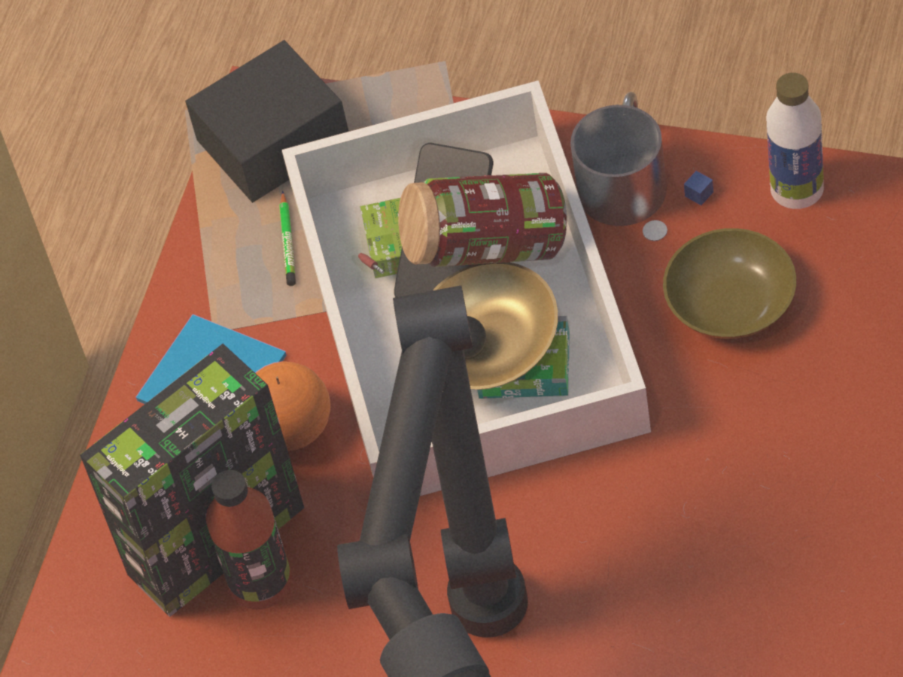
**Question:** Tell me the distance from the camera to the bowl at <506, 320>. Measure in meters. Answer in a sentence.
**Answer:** In camera coordinates, the bowl at <506, 320> has a depth of 3.03 m.

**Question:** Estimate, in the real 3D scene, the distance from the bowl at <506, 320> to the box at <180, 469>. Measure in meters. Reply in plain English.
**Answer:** Straight-line distance, the bowl at <506, 320> to the box at <180, 469>: 0.39 m.

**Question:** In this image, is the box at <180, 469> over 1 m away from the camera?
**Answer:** Yes.

